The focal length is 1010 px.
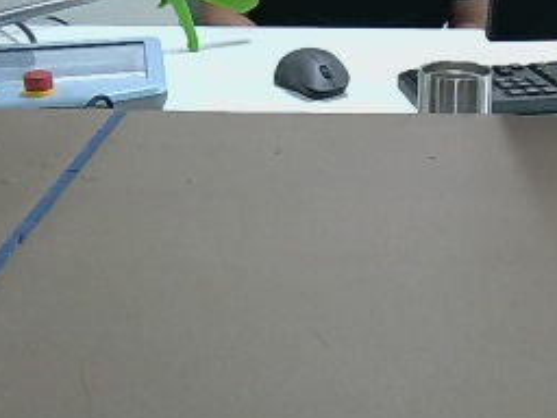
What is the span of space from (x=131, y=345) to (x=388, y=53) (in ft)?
2.97

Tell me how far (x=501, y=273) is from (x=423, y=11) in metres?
1.13

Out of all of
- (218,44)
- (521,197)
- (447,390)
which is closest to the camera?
(447,390)

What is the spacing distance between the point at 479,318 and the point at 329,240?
4.37 inches

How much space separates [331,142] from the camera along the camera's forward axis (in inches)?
26.64

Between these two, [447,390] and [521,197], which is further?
[521,197]

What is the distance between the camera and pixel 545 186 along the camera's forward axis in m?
0.59

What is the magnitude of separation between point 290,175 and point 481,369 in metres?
0.24

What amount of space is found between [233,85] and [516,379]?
800 mm

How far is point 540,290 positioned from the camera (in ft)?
1.56

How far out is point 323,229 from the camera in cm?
54.8

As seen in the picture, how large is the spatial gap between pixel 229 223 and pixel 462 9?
1096mm

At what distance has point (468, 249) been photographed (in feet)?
1.71

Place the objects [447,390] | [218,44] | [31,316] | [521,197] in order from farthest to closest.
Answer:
[218,44], [521,197], [31,316], [447,390]

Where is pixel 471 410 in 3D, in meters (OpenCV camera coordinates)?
(0.075, 0.079, 0.388)

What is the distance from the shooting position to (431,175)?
61.9cm

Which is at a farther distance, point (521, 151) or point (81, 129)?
point (81, 129)

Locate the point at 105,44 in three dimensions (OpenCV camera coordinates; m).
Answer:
(-0.203, -0.194, 1.217)

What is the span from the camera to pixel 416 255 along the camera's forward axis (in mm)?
516

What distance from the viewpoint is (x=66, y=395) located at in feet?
1.35

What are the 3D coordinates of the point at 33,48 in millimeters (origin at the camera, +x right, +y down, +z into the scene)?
(-283, -186, 1205)

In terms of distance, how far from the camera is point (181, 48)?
1.32 metres

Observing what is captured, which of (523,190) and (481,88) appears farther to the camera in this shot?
(481,88)
